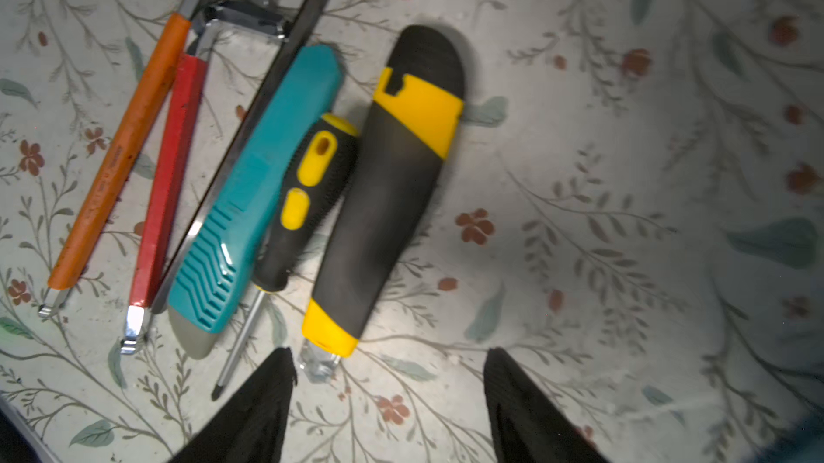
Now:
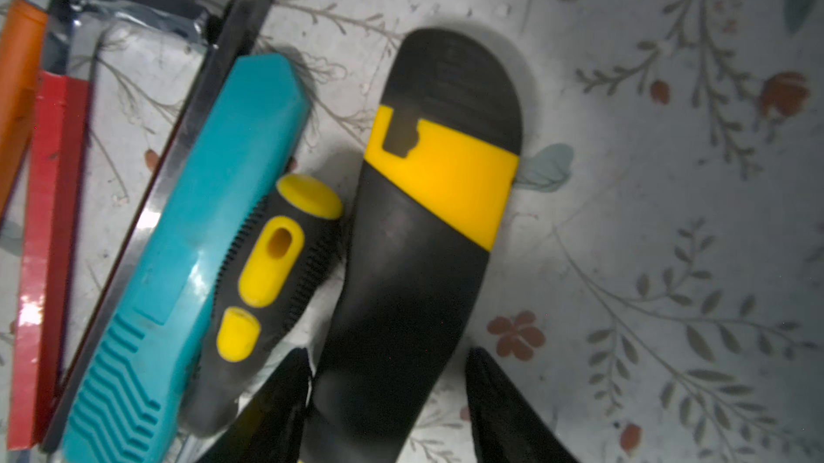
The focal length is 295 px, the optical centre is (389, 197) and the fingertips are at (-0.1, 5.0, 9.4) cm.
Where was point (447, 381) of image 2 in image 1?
[427, 259]
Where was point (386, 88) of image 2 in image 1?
[388, 62]
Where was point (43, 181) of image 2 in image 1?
[176, 122]
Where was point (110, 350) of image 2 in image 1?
[208, 229]
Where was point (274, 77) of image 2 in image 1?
[322, 57]
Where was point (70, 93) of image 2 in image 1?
[197, 67]
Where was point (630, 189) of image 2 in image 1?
[545, 124]
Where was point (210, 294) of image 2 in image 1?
[277, 190]
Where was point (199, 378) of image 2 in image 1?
[265, 250]
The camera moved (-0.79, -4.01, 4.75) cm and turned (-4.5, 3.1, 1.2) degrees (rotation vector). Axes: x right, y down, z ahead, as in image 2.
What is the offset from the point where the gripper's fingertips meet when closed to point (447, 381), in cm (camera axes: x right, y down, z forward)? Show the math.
Match in image 1: (427, 259)
Lens distortion: small
Without the rotation = (427, 259) rotated by (4.5, -3.1, -1.2) degrees = (411, 234)
Parallax in y = 234 − 381 = -147 px
Pixels from centre = 234 − 197 = 37 px
Depth = (focal length × move down − pixels from centre × move ahead) / parallax = (295 × (-4.01) − 37 × 4.75) / (-147) = (-1182.95 − 175.75) / (-147) = -1358.7 / (-147) = 9.2 cm
Right of the camera ≈ 1.8 cm
Down from the camera ≈ 5.4 cm
Offset = (right, down, depth) − fingertips = (1.8, 5.4, 9.2) − (-0.1, 5.0, 9.4) = (1.9, 0.4, -0.2) cm
If I closed now, would that point be between the fingertips? yes
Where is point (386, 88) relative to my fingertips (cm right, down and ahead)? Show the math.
Match in image 1: (388, 62)
Lens distortion: small, but non-square pixels can throw off triangulation
Depth ≈ 7.5 cm
Right of the camera ≈ -0.1 cm
Down from the camera ≈ -2.6 cm
Offset = (right, down, depth) − fingertips = (-0.1, -2.6, 7.5) − (-0.1, 5.0, 9.4) = (0.0, -7.6, -1.9) cm
If I closed now, would that point be between the fingertips? no
